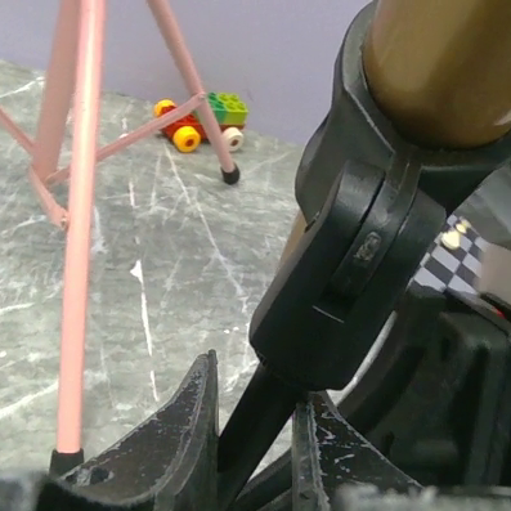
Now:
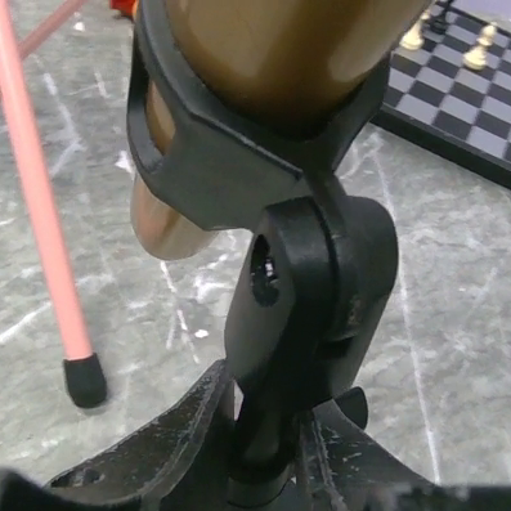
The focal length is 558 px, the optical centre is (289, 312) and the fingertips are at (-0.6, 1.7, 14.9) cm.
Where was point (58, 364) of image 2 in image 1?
[44, 450]
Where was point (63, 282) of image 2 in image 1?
[75, 367]
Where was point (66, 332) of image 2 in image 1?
[62, 419]
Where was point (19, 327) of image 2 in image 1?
[16, 407]
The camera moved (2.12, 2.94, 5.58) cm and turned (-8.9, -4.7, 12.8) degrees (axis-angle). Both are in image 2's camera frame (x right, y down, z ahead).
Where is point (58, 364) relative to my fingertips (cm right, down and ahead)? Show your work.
Match in image 1: (44, 450)
Lens distortion: small
With the camera's turn undone = (44, 450) rotated by (8.9, 4.7, -12.8) degrees = (128, 401)
Parallax in x = 128 − 58 = 70 px
Pixels from centre = 128 − 289 = -161 px
Depth = (focal length × move right − pixels from centre × move ahead) / parallax = (558 × 2.12 − (-161) × 5.58) / 70 = (1182.96 − (-898.38)) / 70 = 2081.34 / 70 = 29.7 cm
Right of the camera = (x − centre x) × depth / focal length = (58 − 289) × 29.7 / 558 = -12.3 cm
Down from the camera = (y − centre y) × depth / focal length = (364 − 312) × 29.7 / 558 = 2.8 cm
Offset = (right, down, depth) − fingertips = (-12.3, 2.8, 29.7) − (-0.6, 1.7, 14.9) = (-11.7, 1.1, 14.8) cm
Between the fingers? no
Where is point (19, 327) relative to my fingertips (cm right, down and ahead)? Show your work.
Match in image 1: (16, 407)
Lens distortion: small
With the camera's turn undone = (16, 407) rotated by (8.9, 4.7, -12.8) degrees = (92, 368)
Parallax in x = 92 − 19 = 73 px
Pixels from centre = 92 − 289 = -197 px
Depth = (focal length × move right − pixels from centre × move ahead) / parallax = (558 × 2.12 − (-197) × 5.58) / 73 = (1182.96 − (-1099.26)) / 73 = 2282.22 / 73 = 31.3 cm
Right of the camera = (x − centre x) × depth / focal length = (19 − 289) × 31.3 / 558 = -15.1 cm
Down from the camera = (y − centre y) × depth / focal length = (327 − 312) × 31.3 / 558 = 0.8 cm
Offset = (right, down, depth) − fingertips = (-15.1, 0.8, 31.3) − (-0.6, 1.7, 14.9) = (-14.5, -0.9, 16.4) cm
Between the fingers? no
